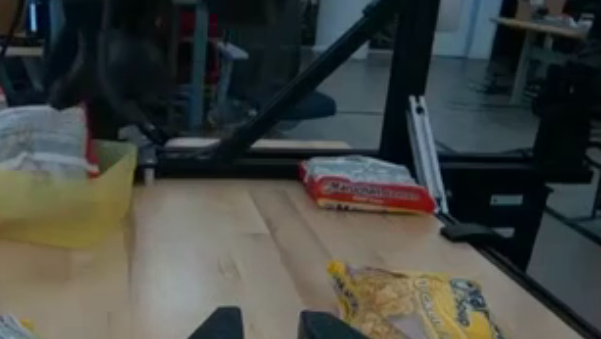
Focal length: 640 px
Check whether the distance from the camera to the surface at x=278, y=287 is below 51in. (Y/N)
Y
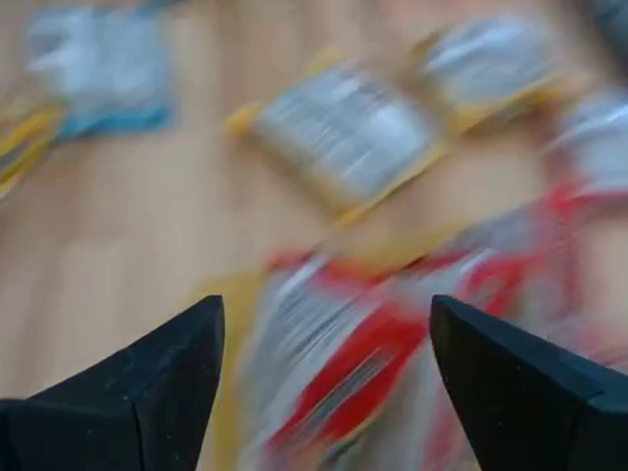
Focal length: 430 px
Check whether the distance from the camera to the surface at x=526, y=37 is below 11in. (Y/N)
N
